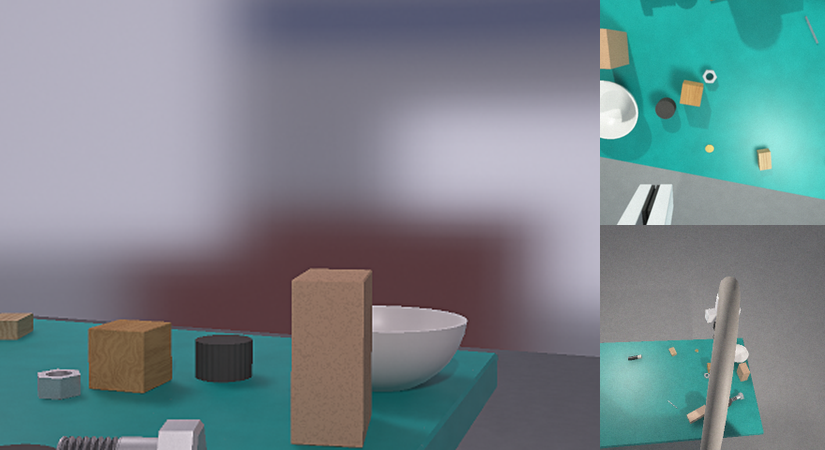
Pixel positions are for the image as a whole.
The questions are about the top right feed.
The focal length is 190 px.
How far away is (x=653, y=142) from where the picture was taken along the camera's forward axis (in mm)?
458

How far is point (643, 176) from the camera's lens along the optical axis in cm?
143.1

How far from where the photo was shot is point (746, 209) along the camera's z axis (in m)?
1.59

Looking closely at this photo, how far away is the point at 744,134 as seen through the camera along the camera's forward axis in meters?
0.47

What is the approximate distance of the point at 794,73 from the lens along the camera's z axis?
16.58 inches

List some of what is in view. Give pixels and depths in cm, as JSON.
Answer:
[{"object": "cap", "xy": [665, 108], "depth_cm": 40.5}, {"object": "nut", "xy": [711, 80], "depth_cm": 40.4}, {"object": "bowl", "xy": [606, 109], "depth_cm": 42.2}, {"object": "box", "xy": [604, 48], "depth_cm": 30.3}, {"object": "coin", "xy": [709, 148], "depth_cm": 47.0}, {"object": "block", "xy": [691, 93], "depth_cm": 38.2}]

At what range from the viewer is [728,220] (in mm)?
1614

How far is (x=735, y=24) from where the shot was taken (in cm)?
38.2
